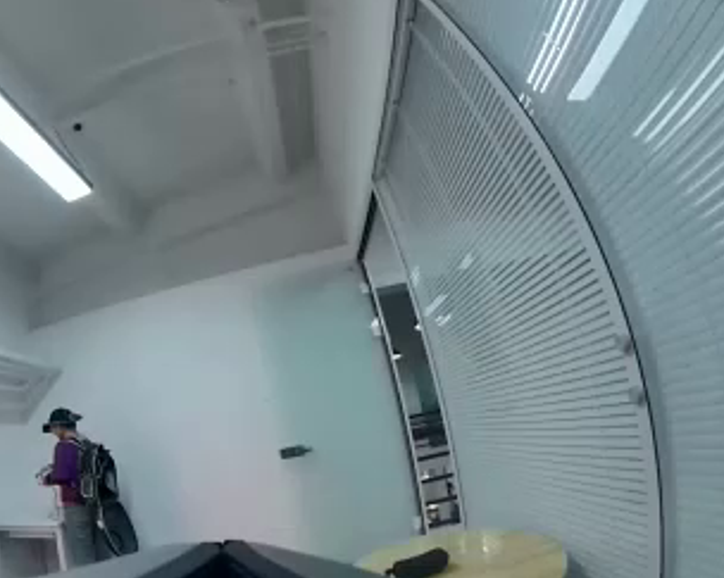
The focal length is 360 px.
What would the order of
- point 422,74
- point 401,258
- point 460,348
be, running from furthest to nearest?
1. point 401,258
2. point 460,348
3. point 422,74

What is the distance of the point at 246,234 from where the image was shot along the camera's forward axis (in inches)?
118.20

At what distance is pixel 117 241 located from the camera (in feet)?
9.293

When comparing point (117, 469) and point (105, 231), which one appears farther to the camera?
point (105, 231)

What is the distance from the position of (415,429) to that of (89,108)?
3293mm

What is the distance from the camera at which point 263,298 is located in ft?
9.085

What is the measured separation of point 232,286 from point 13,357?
189.2 cm

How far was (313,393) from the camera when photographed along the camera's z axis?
2.585m

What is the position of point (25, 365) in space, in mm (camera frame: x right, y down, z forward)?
(-2617, 504, 1960)

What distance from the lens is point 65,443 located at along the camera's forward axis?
1750 mm

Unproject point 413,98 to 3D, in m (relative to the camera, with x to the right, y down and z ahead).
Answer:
(0.230, -0.739, 1.449)

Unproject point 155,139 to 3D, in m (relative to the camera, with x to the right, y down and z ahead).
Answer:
(-1.456, -1.226, 2.416)

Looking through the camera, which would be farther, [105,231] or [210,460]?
[105,231]

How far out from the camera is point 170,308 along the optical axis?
8.692 ft

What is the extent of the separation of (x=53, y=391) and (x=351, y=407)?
2.614 meters

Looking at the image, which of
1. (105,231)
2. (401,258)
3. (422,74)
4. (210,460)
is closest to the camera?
(422,74)

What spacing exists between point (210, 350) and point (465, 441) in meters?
1.926

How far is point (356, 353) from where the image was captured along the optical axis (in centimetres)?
272.4

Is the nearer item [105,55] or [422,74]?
[422,74]

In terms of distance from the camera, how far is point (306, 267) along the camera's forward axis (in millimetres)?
2918

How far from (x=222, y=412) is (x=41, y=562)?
231.9 cm

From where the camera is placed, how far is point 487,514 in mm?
1426

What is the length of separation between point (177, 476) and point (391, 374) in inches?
72.11
